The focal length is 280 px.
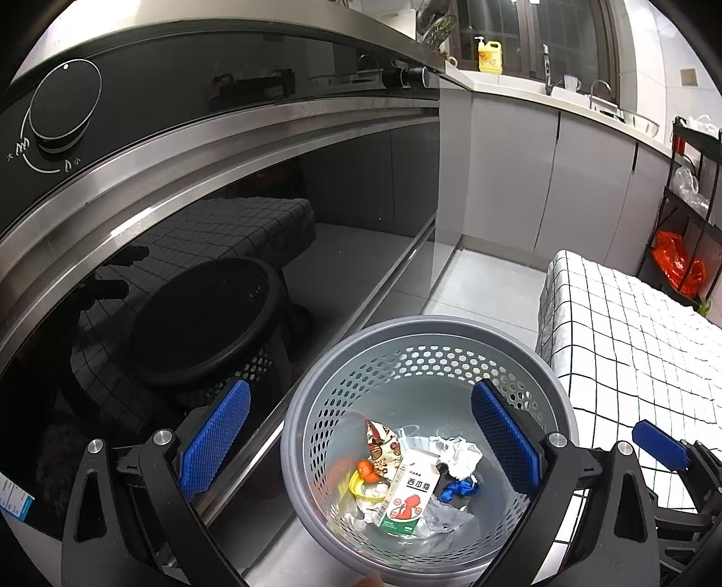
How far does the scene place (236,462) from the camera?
0.254 m

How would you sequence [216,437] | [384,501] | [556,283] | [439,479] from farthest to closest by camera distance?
[556,283]
[439,479]
[384,501]
[216,437]

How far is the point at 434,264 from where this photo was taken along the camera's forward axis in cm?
83.5

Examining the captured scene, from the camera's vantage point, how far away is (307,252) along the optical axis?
11.28 inches

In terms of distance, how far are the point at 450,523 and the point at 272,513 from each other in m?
0.277

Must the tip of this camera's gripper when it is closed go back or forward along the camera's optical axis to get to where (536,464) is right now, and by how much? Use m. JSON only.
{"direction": "back", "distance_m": 0.073}

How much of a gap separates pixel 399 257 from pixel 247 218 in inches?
14.47

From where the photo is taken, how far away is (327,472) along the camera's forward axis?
26.4 cm

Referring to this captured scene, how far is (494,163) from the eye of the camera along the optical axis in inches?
36.43

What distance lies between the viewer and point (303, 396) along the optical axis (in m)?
0.231

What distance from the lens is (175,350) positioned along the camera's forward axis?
180mm

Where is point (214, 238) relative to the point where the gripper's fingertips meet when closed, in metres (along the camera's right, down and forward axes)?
(-0.110, -0.083, 0.051)

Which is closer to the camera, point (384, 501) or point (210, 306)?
point (210, 306)

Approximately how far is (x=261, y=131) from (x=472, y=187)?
1.081 meters

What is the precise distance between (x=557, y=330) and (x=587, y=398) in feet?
0.412

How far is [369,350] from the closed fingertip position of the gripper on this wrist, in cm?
16.6

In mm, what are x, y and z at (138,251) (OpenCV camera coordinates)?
(-141, -32, 130)

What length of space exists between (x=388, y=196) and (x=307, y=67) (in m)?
0.254

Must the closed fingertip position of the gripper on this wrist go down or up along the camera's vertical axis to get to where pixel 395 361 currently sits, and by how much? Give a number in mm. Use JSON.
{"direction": "down", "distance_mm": 36}

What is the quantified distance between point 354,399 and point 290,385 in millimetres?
82

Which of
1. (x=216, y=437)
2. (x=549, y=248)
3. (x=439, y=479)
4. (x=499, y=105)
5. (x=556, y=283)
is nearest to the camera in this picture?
(x=216, y=437)

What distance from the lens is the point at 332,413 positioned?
28.4cm

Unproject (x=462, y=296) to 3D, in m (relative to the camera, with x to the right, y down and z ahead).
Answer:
(0.387, -0.022, 1.006)

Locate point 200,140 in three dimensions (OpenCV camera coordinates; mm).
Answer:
(-104, -104, 132)

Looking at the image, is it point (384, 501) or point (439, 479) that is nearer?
point (384, 501)

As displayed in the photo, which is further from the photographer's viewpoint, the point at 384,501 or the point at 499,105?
the point at 499,105

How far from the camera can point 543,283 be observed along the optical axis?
1035 mm
